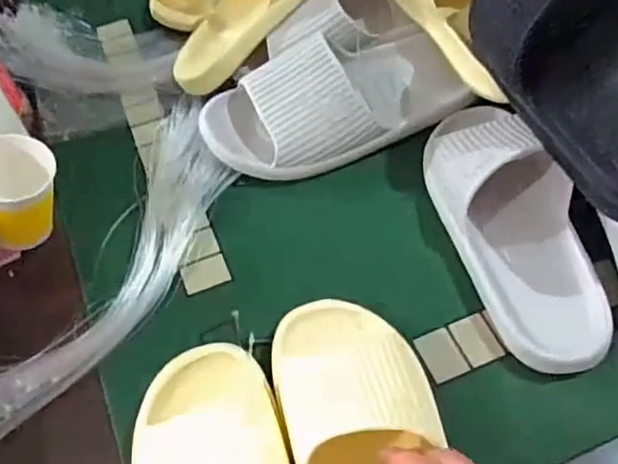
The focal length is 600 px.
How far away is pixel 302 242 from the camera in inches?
20.83

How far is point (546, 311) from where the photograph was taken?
1.510ft

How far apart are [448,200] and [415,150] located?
0.086 metres

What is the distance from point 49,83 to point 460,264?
0.455 meters

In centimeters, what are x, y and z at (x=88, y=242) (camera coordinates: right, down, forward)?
(-19.7, 1.0, 53.5)

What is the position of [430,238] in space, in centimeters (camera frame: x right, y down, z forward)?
(10.5, 0.6, 52.0)

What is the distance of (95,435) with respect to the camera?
0.440 m

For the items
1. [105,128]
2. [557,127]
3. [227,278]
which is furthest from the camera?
[105,128]

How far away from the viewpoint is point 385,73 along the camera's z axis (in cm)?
59.1

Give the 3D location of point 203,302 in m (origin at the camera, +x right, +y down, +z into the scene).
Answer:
(-0.088, 0.059, 0.500)

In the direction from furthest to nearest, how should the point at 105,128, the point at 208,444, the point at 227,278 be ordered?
1. the point at 105,128
2. the point at 227,278
3. the point at 208,444

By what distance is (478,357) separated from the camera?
45.8cm

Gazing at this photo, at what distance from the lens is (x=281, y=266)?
0.514 metres

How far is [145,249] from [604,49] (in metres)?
0.392

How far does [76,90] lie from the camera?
24.80 inches

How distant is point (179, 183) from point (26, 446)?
24.6 centimetres

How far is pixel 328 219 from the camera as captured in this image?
54.1cm

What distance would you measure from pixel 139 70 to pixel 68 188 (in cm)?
17.1

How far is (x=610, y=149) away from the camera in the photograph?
1.419 ft

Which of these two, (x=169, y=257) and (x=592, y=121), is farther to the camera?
(x=169, y=257)

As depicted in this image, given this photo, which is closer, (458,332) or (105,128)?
(458,332)

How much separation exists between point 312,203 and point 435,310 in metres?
0.149

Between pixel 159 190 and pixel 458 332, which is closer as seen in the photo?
pixel 458 332
